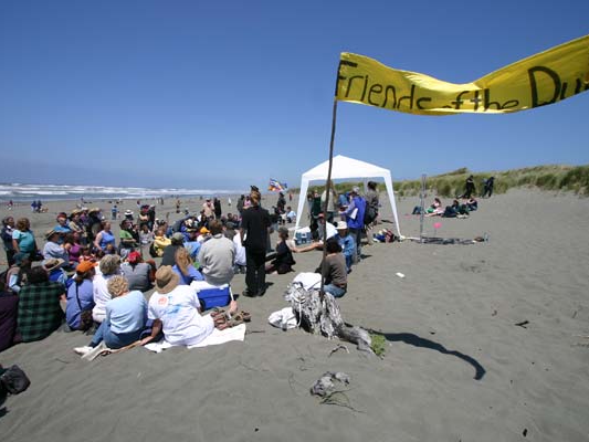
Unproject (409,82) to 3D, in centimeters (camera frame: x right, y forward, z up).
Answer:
(127, 324, 153)

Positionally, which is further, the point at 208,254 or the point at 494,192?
the point at 494,192

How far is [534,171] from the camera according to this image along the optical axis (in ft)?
75.1

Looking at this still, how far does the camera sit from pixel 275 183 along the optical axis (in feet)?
47.8

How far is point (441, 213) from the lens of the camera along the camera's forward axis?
1641cm

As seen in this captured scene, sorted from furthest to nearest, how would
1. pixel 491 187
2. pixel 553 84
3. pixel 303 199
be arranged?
pixel 491 187 → pixel 303 199 → pixel 553 84

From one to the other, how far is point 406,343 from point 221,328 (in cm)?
242

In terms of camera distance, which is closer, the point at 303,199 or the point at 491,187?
the point at 303,199

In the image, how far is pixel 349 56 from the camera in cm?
330

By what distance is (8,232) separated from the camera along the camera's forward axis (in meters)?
8.09

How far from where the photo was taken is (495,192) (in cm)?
2290

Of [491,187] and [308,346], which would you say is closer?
[308,346]

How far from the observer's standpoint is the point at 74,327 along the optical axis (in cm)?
448

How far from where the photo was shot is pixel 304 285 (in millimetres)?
4681

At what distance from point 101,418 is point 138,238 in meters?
8.76

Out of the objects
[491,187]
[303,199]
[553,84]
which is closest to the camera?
[553,84]

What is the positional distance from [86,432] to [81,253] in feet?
19.6

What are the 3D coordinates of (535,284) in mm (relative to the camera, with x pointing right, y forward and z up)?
(4570, 5579, -1210)

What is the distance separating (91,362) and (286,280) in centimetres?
378

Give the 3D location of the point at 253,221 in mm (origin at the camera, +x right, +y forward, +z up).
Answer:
(-731, 5204, -14)

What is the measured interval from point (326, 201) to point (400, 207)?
67.1ft

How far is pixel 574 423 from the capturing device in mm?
2481

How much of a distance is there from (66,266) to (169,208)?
85.9ft
